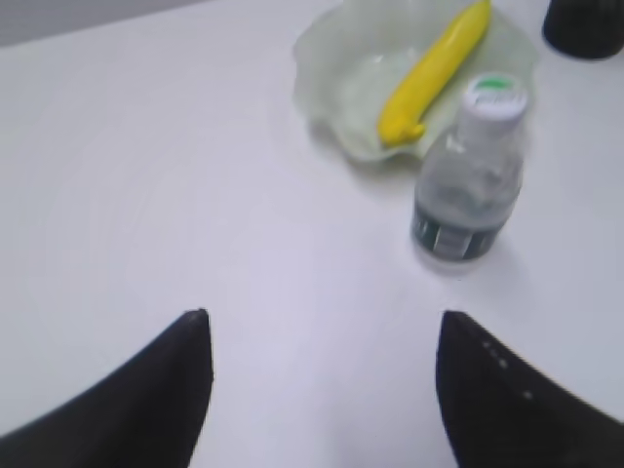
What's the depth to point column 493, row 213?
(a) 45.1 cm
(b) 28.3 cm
b

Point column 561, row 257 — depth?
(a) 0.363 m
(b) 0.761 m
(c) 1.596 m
a

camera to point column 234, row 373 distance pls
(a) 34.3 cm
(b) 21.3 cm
a

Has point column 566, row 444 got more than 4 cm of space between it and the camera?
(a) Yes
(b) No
a

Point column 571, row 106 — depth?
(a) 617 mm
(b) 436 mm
b

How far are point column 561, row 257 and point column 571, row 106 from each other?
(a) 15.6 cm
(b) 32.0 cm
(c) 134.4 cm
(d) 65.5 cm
a

